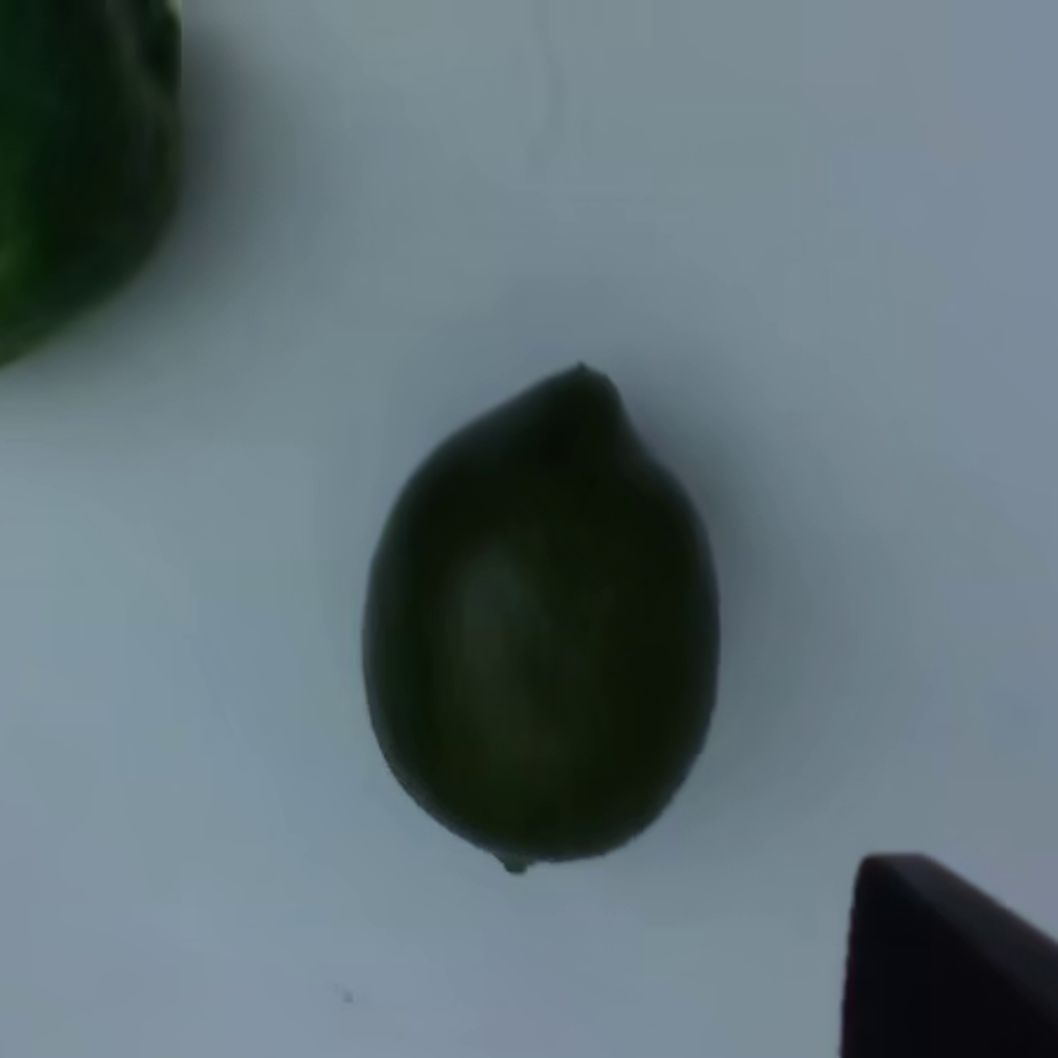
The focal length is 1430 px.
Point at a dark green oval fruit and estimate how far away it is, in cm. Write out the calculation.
Pixel: (543, 623)
Opposite edges: (425, 461), (660, 814)
Size in the image = √((660 - 425)² + (814 - 461)²) = 424 px
Actual size ≈ 6.8 cm
Distance from the camera = focal length · actual size / size in the image = 1430 · 6.8 / 424 = 22.9 cm
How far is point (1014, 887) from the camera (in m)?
0.274
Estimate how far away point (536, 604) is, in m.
0.215
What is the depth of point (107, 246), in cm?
22.4
